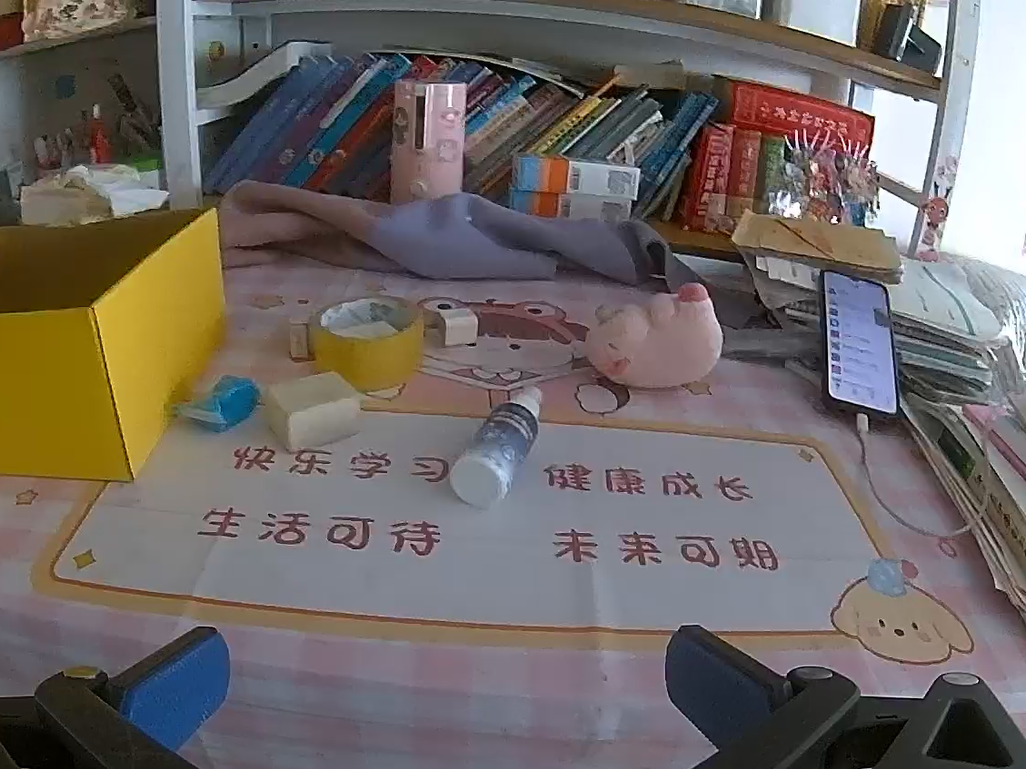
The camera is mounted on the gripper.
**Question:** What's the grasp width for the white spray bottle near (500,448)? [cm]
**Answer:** 3.3 cm

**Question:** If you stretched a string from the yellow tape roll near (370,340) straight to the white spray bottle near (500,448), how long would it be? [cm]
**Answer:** 14.6 cm

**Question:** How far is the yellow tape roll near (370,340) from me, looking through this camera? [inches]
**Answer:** 18.6 in

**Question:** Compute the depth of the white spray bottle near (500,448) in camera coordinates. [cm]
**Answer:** 38.4 cm

